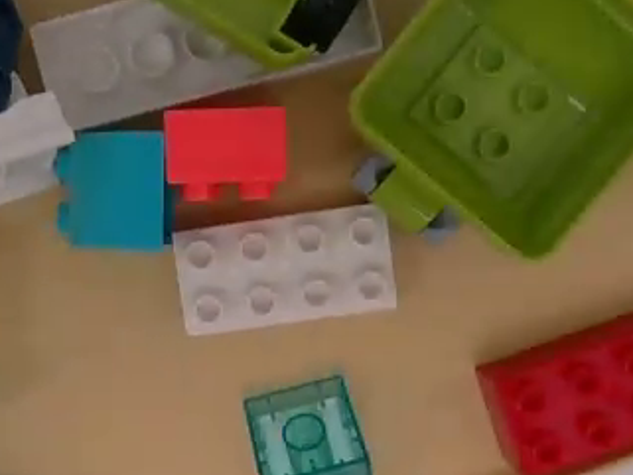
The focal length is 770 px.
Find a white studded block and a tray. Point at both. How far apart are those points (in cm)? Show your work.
White studded block: pixel (300, 267), depth ≈ 22.9 cm
Tray: pixel (103, 442), depth ≈ 24.8 cm
Difference in the image plane ≈ 8.3 cm
Depth difference = 24.8 - 22.9 = 1.9 cm
Total distance = √(difference in the image plane² + depth difference²) = √(8.3² + 1.9²) = 8.5 cm
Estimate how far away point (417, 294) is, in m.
0.239
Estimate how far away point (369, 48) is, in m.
0.224
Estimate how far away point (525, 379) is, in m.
0.223
